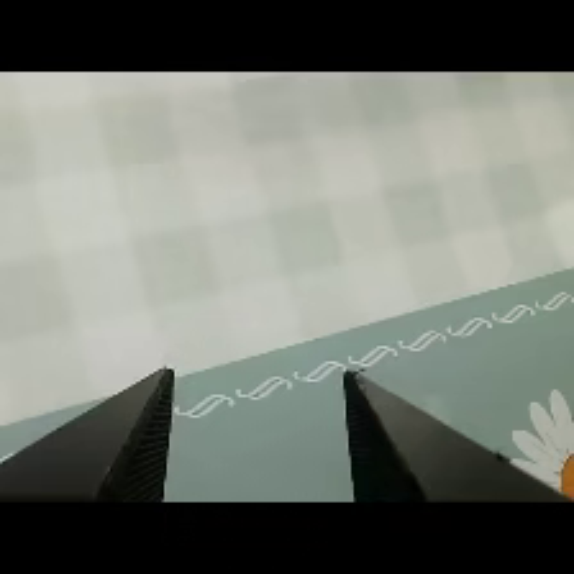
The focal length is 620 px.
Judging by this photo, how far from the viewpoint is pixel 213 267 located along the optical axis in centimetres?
33.7

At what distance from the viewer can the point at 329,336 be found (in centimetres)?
35.2

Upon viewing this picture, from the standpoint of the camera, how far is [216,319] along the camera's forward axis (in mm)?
333

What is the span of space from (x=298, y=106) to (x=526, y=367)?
0.708 ft

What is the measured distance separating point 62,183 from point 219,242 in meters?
0.087

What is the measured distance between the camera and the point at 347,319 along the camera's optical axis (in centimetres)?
35.6

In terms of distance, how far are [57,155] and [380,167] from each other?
18.7 cm

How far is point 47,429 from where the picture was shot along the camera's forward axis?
0.986 ft

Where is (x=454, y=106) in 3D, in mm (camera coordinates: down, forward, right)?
(-124, 400, 122)

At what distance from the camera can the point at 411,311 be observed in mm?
370

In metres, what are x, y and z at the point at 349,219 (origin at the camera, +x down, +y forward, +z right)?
(-0.046, 0.366, 0.049)

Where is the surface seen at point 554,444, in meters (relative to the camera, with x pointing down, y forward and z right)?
(0.092, 0.385, 0.180)

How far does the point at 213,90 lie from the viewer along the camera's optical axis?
0.352m

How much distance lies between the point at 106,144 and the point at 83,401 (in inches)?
5.32

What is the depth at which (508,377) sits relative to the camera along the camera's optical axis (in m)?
0.383

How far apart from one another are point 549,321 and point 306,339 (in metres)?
0.170

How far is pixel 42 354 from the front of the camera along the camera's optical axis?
0.305 metres

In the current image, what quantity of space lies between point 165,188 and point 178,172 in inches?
0.45
